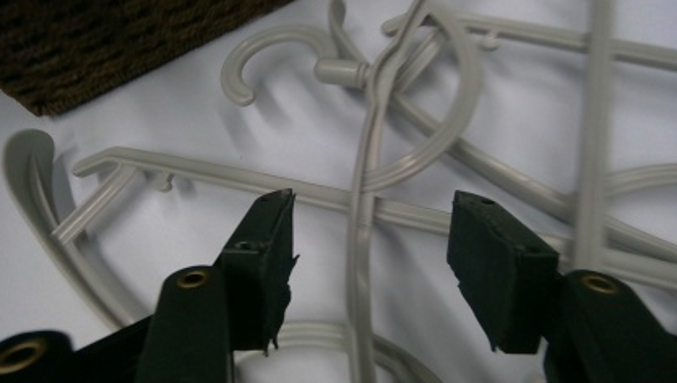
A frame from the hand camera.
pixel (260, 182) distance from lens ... 18.3 cm.
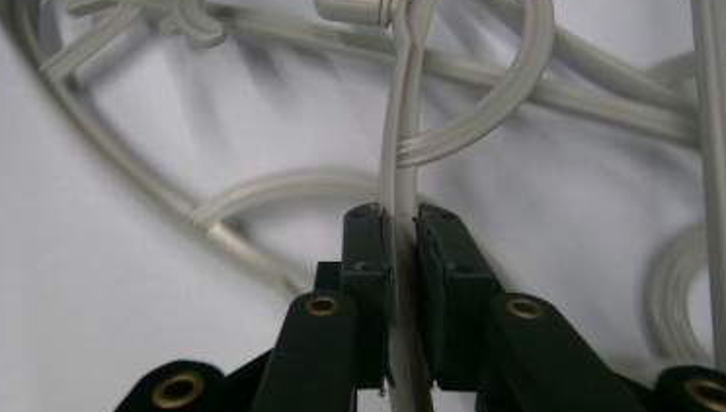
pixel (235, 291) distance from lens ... 15.1 cm.
